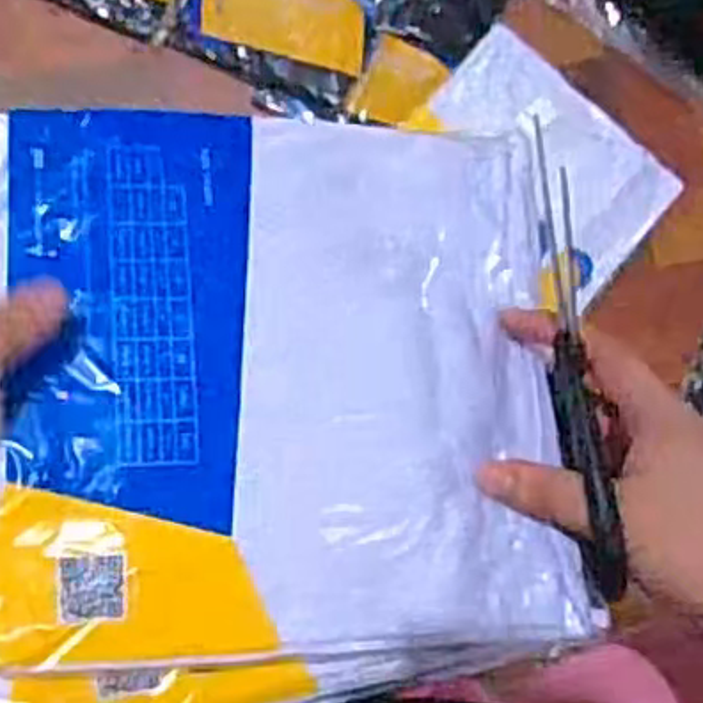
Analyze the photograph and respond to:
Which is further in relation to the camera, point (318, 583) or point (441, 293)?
point (441, 293)

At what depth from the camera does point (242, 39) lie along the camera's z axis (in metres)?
1.073

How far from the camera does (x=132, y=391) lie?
408 millimetres

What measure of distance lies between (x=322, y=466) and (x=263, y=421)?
29 millimetres

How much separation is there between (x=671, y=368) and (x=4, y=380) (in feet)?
2.802

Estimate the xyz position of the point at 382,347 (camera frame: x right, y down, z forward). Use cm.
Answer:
(1.2, -0.2, 45.4)

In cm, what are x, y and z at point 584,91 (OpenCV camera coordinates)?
(23.2, -26.2, 113.2)

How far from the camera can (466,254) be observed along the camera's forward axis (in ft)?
1.565

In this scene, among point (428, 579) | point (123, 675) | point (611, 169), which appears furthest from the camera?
point (611, 169)

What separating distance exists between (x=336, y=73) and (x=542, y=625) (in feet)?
2.434

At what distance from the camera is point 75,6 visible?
1084 mm

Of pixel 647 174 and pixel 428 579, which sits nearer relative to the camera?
pixel 428 579

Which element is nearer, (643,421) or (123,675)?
(123,675)

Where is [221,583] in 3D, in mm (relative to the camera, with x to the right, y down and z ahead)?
(-49, 86, 408)

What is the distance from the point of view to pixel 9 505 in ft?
1.274

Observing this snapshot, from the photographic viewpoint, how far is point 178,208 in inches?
17.07

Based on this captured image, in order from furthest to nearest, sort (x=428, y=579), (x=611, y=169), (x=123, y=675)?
1. (x=611, y=169)
2. (x=428, y=579)
3. (x=123, y=675)

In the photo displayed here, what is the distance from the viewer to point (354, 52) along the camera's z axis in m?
1.084

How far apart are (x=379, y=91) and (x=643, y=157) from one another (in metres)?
0.270

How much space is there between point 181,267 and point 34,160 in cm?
7.2

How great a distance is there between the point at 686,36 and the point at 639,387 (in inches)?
31.81

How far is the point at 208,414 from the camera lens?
16.27 inches

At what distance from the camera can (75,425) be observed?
0.400 metres
